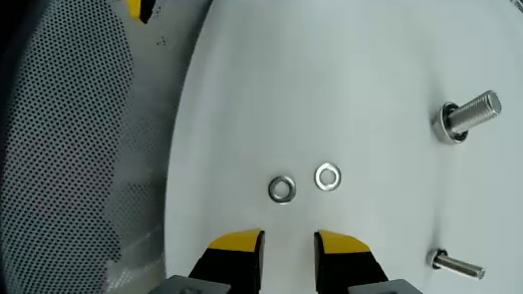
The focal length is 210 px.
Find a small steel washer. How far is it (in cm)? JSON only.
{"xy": [285, 180], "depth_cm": 14.7}
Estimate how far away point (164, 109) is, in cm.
17.1
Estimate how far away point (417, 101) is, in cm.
15.7
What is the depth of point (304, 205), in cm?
14.2
